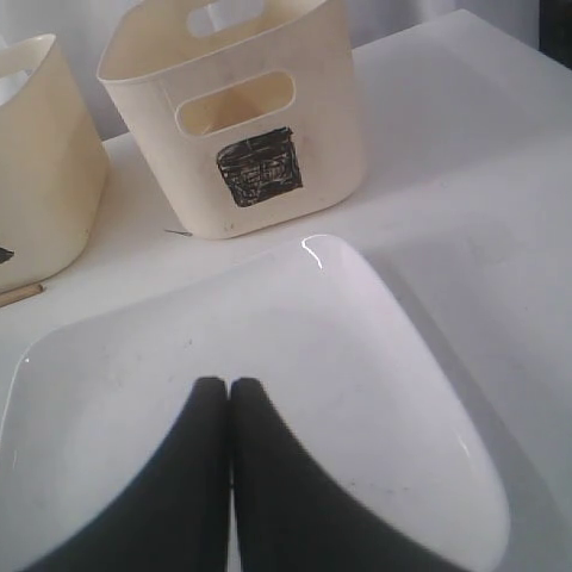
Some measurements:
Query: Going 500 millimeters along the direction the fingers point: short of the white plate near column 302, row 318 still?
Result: no
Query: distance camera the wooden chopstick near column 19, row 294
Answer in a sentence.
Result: The range from the camera to the wooden chopstick near column 19, row 294 is 514 millimeters.
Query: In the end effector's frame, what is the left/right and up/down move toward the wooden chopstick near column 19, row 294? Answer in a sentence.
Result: To center the wooden chopstick near column 19, row 294 on the tool axis, the gripper moves 172 millimeters left and 132 millimeters down.
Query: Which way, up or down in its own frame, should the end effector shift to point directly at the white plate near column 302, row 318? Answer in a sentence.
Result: For pointing at the white plate near column 302, row 318, the required vertical shift in the tool frame is down.
